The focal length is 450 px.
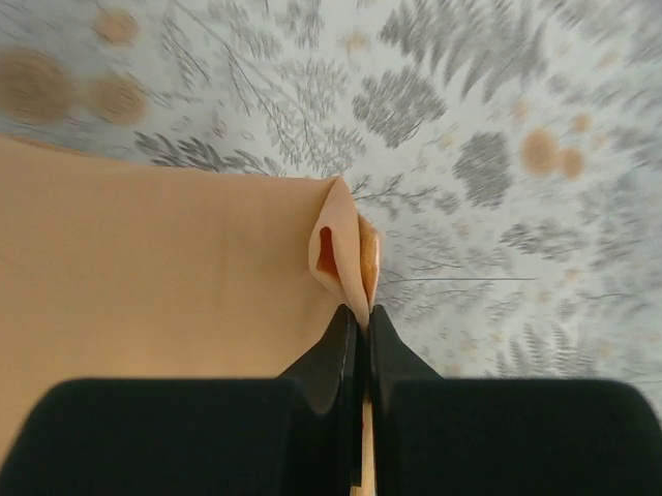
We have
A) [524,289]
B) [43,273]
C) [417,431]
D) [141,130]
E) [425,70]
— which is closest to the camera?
[417,431]

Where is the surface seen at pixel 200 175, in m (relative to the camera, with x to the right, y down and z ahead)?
(-0.069, -0.039, 0.244)

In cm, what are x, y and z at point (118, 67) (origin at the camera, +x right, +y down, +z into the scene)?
(-11.8, -10.1, 26.0)

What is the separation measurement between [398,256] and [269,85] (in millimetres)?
149

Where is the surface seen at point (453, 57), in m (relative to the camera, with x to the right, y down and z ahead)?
(0.094, -0.145, 0.332)

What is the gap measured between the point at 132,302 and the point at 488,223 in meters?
0.265

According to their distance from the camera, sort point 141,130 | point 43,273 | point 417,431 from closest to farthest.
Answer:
point 417,431
point 43,273
point 141,130

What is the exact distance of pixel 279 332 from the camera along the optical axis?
0.800 feet

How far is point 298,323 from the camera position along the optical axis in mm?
242

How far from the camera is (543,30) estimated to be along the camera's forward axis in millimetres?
360

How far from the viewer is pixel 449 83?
33.3 centimetres

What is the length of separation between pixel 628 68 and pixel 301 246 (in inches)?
15.00

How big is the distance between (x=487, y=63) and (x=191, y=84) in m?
0.224

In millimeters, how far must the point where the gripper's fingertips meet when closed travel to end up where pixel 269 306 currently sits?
105

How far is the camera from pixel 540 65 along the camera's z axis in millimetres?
362

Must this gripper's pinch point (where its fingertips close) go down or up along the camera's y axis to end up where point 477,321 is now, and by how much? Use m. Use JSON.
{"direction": "down", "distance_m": 0.042}

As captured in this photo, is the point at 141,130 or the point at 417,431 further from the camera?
the point at 141,130

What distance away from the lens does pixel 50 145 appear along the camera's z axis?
9.88 inches

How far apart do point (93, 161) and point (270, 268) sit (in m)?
0.106

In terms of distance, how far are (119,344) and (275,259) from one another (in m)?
0.094

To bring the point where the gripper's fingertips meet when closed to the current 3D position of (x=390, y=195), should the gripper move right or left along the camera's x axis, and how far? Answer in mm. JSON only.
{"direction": "right", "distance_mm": 32}

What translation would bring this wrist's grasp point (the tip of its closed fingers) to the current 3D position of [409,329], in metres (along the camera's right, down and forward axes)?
(0.049, 0.042, 0.191)

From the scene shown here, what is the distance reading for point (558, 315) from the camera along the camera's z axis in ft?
1.294

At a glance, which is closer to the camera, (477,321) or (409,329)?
(409,329)

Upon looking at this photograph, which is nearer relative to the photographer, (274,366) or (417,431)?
(417,431)

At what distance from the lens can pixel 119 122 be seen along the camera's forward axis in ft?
0.861

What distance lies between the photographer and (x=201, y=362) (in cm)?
24.6
